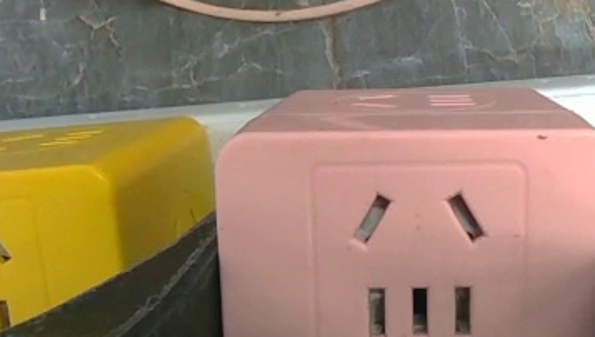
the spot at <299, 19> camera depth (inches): 8.2
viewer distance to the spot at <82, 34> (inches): 8.7
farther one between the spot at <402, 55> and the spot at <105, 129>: spot at <402, 55>
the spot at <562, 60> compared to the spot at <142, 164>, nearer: spot at <142, 164>
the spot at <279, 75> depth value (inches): 8.4
